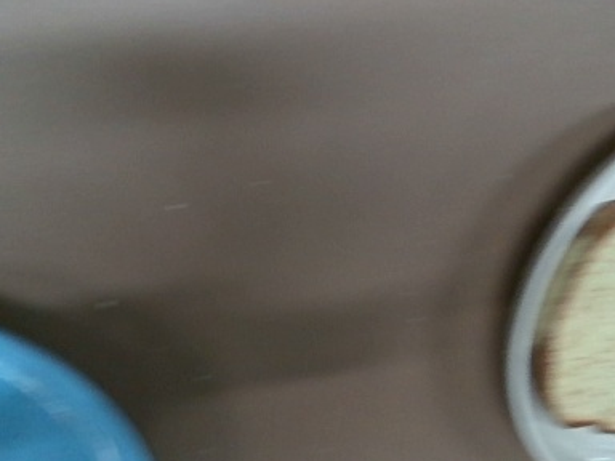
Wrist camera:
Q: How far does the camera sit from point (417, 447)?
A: 28.9 centimetres
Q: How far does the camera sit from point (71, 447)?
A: 23.6 centimetres
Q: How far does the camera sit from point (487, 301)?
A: 26.9 centimetres
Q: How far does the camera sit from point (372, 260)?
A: 25.0 centimetres
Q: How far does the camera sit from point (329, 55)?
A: 22.0 centimetres
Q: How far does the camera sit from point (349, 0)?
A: 21.5 centimetres
